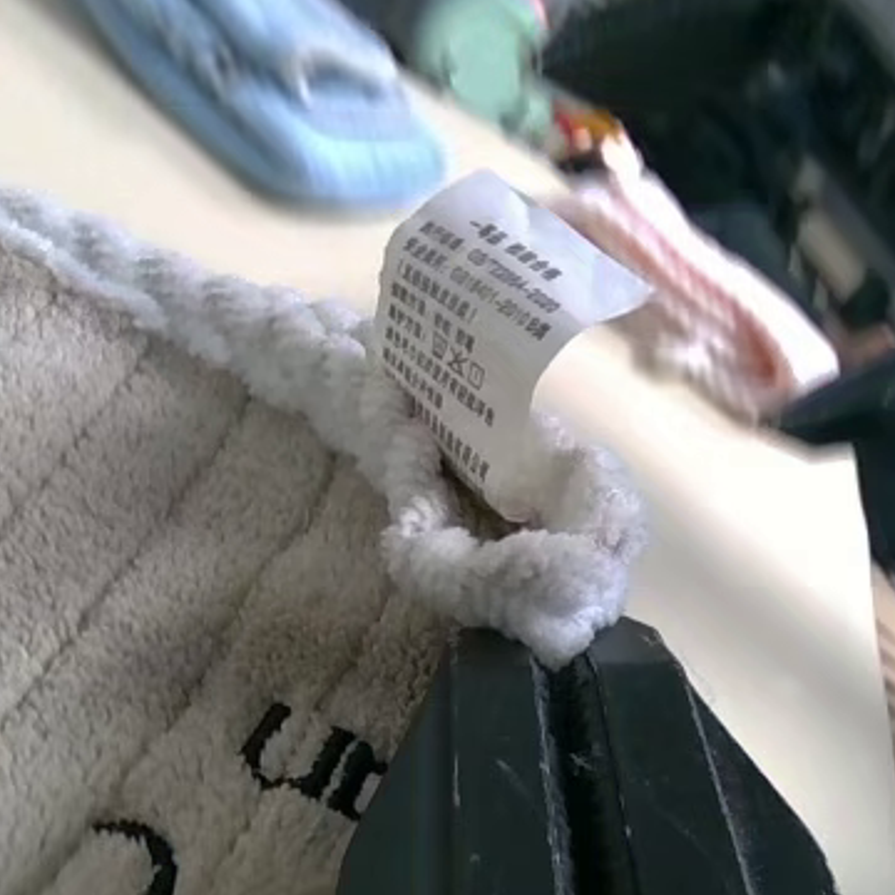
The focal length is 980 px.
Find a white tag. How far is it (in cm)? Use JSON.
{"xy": [491, 279], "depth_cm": 9.6}
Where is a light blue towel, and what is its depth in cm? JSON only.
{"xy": [237, 43], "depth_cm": 36.3}
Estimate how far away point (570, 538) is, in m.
0.08
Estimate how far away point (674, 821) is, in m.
0.06
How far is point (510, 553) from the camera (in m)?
0.08
